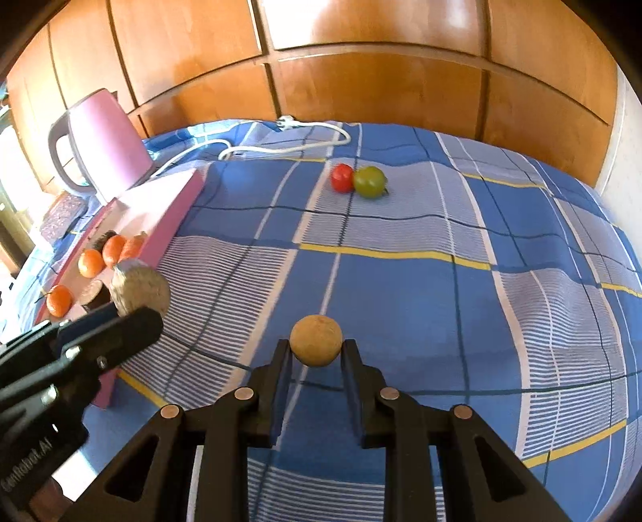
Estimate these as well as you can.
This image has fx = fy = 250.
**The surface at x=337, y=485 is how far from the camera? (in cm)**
approximately 9.2 cm

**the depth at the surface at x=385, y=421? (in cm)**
approximately 6.8 cm

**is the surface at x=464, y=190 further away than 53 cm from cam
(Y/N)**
N

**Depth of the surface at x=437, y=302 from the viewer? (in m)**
approximately 0.155 m

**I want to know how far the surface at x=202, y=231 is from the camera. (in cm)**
approximately 23.9 cm

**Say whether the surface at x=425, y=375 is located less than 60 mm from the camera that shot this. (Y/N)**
N

